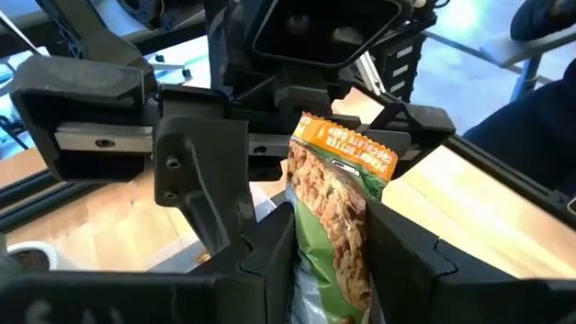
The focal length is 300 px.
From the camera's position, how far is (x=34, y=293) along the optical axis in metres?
0.036

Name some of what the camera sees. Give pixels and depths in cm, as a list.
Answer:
- granola bar (339, 207): 9.2 cm

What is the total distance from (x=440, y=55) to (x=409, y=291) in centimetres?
220.4

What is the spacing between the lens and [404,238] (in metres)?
0.074

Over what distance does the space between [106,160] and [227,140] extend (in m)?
0.062

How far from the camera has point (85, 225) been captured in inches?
15.50

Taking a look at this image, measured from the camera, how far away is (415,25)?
60.9cm

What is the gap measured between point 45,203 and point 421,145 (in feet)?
1.575

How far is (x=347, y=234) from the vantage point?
90 millimetres

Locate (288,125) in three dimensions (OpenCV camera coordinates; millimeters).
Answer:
(0, -18, 144)

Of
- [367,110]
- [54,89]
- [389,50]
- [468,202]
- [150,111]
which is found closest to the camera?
[54,89]

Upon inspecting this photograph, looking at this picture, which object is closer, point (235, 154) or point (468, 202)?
point (235, 154)

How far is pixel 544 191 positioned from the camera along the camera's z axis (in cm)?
35.2

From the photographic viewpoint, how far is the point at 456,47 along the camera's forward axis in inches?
75.58

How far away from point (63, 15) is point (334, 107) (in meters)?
0.371

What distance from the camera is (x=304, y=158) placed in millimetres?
99

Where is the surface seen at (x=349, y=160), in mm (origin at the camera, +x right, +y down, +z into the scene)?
(21, -1, 100)

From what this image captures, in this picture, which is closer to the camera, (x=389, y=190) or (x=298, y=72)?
(x=298, y=72)
